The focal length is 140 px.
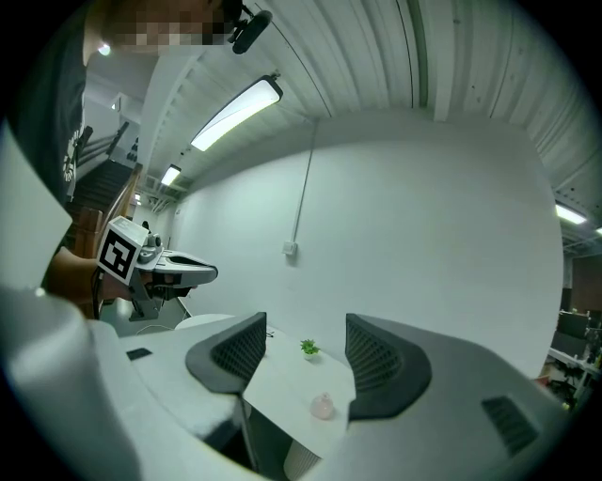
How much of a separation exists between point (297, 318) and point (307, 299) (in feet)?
0.518

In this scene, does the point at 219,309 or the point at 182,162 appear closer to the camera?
the point at 219,309

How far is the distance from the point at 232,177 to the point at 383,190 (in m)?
1.838

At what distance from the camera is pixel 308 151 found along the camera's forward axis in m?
1.141

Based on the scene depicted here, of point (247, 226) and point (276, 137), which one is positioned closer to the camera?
point (247, 226)

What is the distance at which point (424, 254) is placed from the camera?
0.600 meters

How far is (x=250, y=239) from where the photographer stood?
126.1 centimetres

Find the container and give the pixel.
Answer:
[323, 406]

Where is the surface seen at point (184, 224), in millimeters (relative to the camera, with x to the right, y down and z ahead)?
(-2482, -356, 2500)

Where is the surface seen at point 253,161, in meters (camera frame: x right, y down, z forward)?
(-0.594, -0.997, 1.560)

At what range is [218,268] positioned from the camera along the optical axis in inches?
57.48

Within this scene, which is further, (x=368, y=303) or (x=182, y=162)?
(x=182, y=162)

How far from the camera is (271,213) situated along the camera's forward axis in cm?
119.1

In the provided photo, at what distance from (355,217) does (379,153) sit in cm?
51.0

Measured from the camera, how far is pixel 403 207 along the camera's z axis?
69.4 centimetres

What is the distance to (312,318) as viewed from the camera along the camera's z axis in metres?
0.830

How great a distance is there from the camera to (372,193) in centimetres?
80.0

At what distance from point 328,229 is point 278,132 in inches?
55.60
